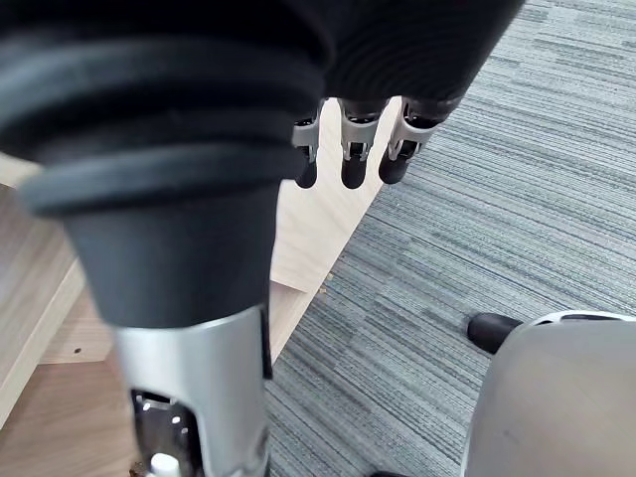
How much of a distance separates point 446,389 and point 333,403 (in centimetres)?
20.7

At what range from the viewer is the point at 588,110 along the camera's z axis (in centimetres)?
53.8

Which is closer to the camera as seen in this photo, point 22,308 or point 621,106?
point 22,308

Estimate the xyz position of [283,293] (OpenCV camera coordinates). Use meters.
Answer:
(-0.053, 0.088, 0.616)

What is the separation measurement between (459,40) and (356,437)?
0.618 meters

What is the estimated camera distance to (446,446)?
49.2 cm

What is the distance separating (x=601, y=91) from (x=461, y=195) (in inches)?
12.29

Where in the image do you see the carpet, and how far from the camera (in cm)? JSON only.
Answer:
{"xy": [477, 199], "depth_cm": 57.2}

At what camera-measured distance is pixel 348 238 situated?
2.112 feet

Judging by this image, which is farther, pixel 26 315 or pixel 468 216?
pixel 468 216

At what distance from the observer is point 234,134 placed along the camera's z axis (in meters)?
0.050

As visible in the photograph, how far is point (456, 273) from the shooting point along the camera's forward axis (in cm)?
55.2

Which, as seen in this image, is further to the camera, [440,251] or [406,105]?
[440,251]

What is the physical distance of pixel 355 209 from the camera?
1.954 ft

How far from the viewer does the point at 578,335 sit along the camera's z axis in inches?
8.15

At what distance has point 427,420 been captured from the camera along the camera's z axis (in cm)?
51.1

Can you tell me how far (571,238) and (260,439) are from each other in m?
0.631

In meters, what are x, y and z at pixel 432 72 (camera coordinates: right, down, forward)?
(0.032, -0.046, 0.076)
